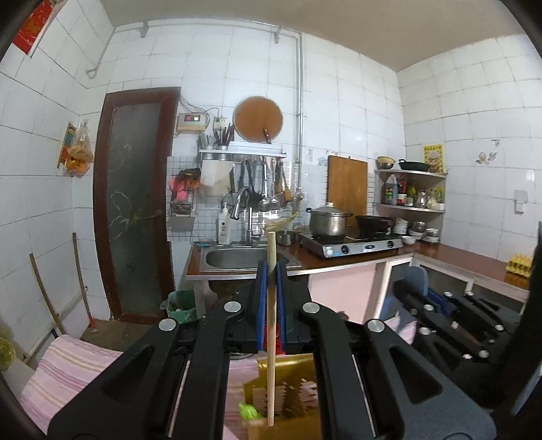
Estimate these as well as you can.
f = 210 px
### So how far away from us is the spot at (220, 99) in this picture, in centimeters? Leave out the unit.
132.7

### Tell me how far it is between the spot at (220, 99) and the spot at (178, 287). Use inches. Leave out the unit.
56.3

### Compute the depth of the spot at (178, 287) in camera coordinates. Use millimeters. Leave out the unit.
1405

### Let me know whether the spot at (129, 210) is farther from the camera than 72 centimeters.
Yes

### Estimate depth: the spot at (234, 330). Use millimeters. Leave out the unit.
67

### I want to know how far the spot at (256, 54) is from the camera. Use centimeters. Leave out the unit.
134.2

